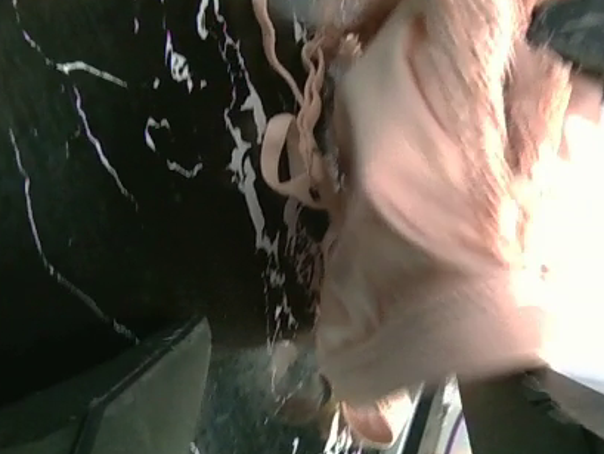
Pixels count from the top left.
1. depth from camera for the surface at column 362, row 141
About 12.7 cm.
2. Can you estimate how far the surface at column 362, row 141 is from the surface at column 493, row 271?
About 4.0 cm.
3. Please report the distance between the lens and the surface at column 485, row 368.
About 10.9 cm.
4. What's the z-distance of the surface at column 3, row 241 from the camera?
About 10.2 cm.
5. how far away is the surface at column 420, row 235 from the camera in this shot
About 11.9 cm.
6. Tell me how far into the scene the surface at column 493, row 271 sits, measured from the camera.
About 11.5 cm.
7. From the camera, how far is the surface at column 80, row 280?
About 11.8 cm.
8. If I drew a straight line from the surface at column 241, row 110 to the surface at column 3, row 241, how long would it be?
About 8.0 cm.
